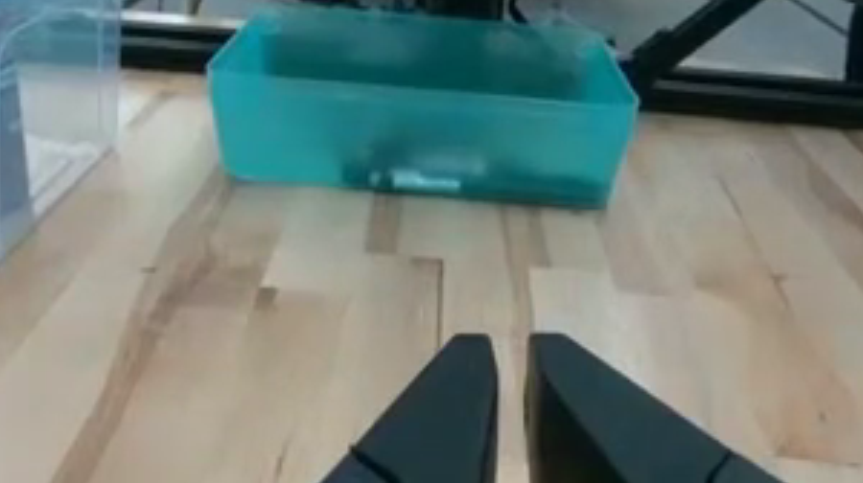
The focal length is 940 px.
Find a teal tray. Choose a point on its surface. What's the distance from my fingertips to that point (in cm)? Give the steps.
Where the fingertips would meet: pixel (514, 370), depth: about 11.0 cm
Teal tray: pixel (372, 99), depth: about 54.1 cm
Forward = object depth - fingertip depth = 54.1 - 11.0 = 43.1 cm
Right of the fingertips: about -4.2 cm
Down from the fingertips: about -8.2 cm
Distance = sqrt(forward^2 + right^2 + down^2) = sqrt(43.1^2 + (-4.2)^2 + (-8.2)^2) = 44.1 cm
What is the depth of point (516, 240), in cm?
51.7
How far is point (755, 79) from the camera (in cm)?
77.0
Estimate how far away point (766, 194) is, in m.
0.608
